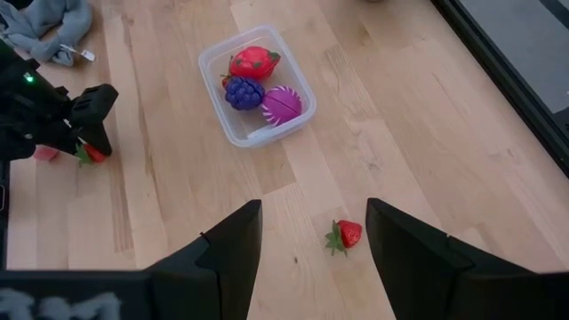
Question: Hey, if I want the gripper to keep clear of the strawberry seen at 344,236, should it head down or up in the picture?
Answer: up

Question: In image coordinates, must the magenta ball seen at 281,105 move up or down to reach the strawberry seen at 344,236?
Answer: down

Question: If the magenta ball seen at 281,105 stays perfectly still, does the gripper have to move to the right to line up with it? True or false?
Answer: false

